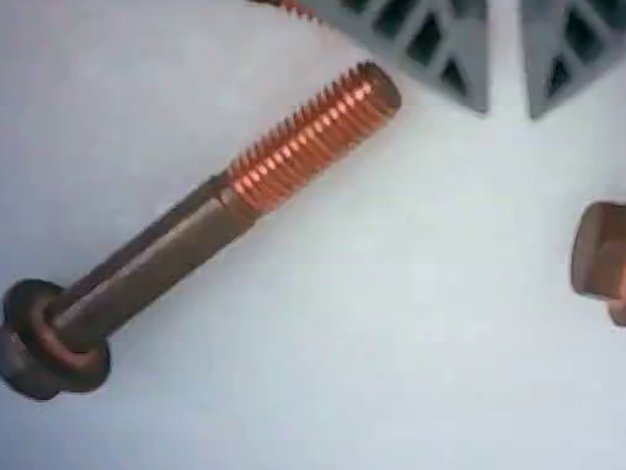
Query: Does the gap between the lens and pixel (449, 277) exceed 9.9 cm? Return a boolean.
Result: true
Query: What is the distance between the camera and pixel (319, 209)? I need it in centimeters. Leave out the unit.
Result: 20.0
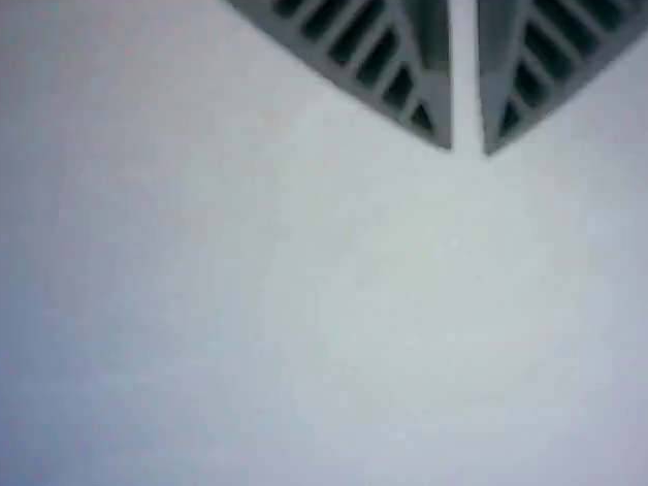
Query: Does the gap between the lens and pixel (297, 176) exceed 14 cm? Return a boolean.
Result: true
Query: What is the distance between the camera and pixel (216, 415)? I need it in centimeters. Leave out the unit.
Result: 15.9
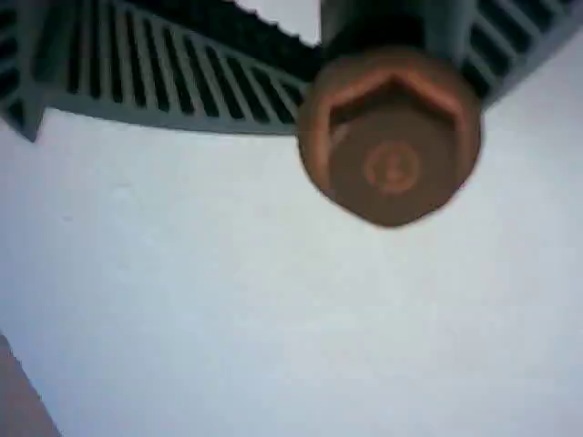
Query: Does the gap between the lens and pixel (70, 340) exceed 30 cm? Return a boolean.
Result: false
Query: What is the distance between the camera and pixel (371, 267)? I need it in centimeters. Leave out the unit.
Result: 26.0
